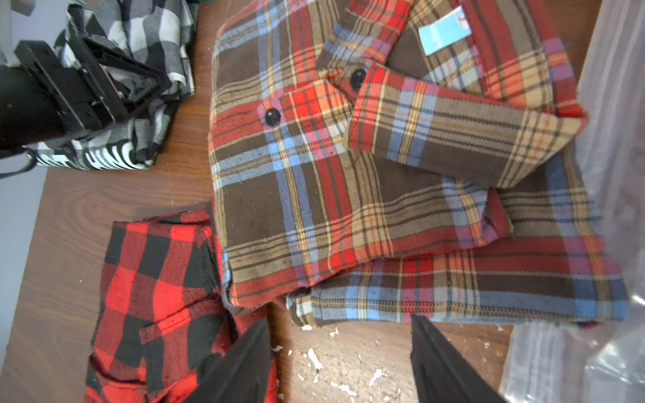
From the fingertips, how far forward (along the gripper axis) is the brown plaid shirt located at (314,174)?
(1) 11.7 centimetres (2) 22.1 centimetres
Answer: 1
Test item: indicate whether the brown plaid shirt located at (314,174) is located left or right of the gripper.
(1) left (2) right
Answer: 1
